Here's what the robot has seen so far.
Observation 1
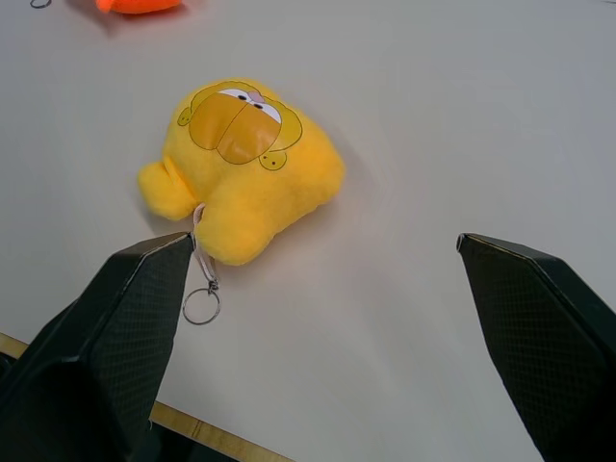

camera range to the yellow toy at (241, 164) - 8.1 inches
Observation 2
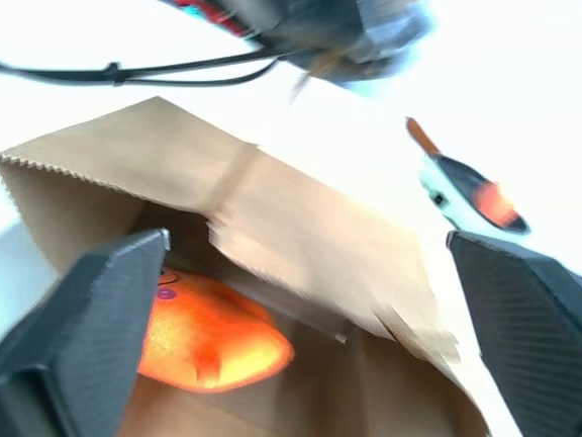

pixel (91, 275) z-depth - 2.6 inches
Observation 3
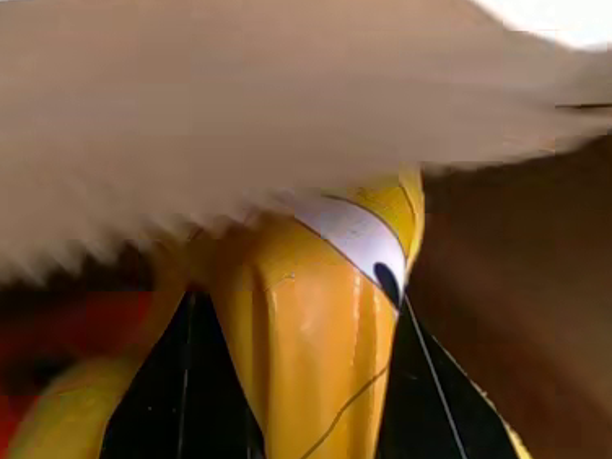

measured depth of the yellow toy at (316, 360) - 2.4 inches
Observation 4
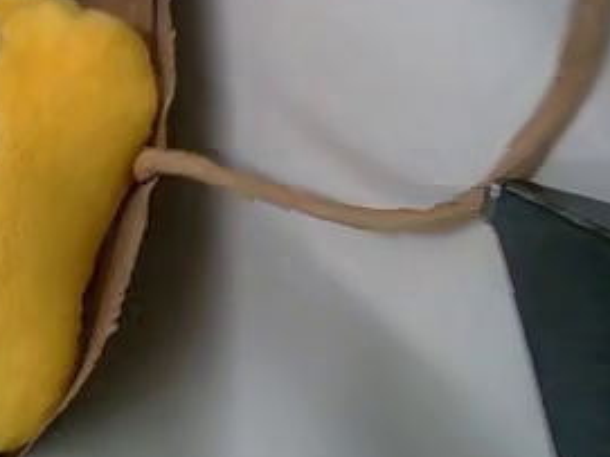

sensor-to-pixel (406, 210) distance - 4.8 inches
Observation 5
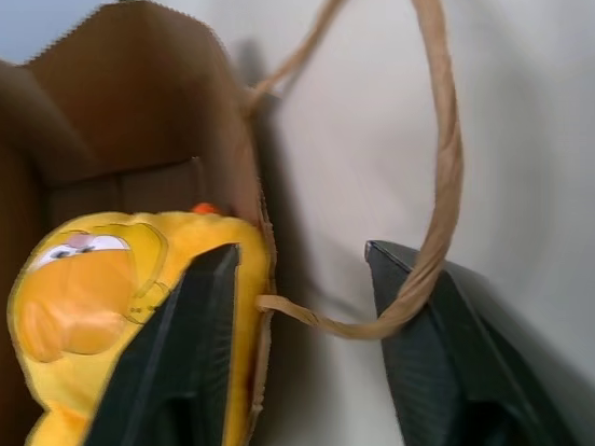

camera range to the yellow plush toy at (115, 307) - 5.5 inches
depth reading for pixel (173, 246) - 5.8 inches
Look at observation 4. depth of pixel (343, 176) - 5.5 inches
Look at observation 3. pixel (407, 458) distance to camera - 2.4 inches
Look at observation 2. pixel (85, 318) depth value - 2.4 inches
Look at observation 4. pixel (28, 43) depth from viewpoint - 6.3 inches
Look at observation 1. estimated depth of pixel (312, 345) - 8.5 inches
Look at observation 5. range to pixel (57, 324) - 5.5 inches
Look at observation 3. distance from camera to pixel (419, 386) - 2.6 inches
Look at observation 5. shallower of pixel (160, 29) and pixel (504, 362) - Pixel (504, 362)
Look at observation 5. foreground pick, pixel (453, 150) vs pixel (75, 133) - Pixel (453, 150)
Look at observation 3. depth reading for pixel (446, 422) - 2.5 inches
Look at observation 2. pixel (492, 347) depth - 3.2 inches
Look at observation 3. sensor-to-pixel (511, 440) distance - 2.5 inches
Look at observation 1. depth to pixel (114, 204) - 9.9 inches
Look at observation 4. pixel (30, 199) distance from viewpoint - 6.2 inches
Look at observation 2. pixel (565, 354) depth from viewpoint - 2.5 inches
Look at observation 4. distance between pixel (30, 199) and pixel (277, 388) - 2.2 inches
